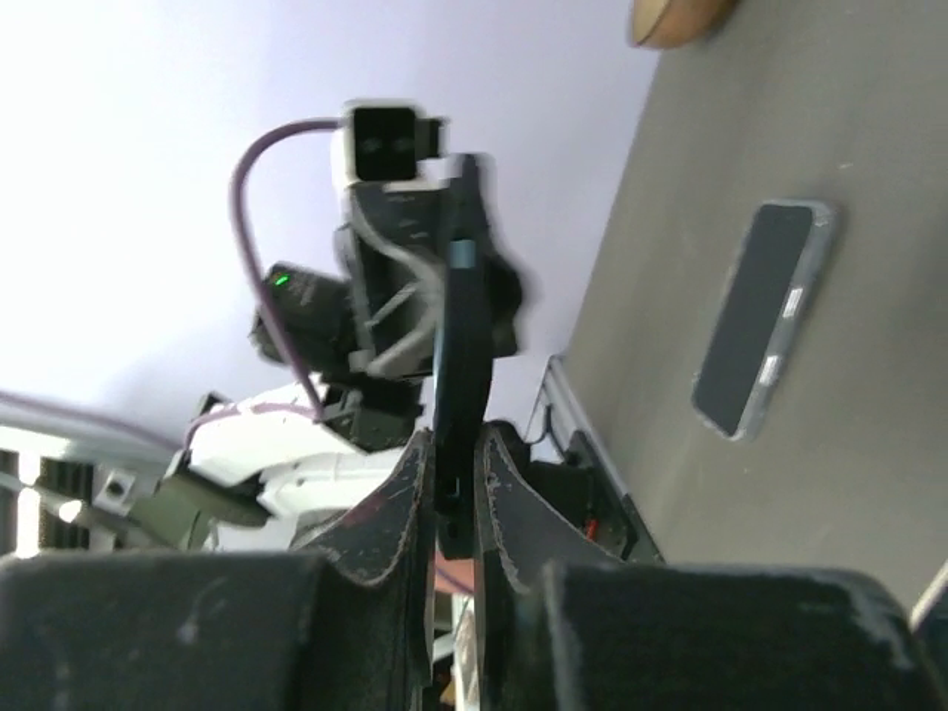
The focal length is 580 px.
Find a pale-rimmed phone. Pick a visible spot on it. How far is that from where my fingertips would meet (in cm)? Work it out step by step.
Where the fingertips would meet: at (459, 439), depth ~ 14.9 cm
Pale-rimmed phone: at (763, 319), depth ~ 35.0 cm
Ahead = object depth - fingertip depth = 35.0 - 14.9 = 20.1 cm
Right of the fingertips ~ 18.0 cm
Down from the fingertips ~ -4.5 cm
Straight-line distance = sqrt(ahead**2 + right**2 + down**2) = sqrt(20.1**2 + 18.0**2 + (-4.5)**2) = 27.4 cm
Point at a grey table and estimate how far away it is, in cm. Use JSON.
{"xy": [845, 474], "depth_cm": 27.8}
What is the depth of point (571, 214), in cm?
77.0
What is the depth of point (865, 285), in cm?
29.1
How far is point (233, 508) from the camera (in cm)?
55.2
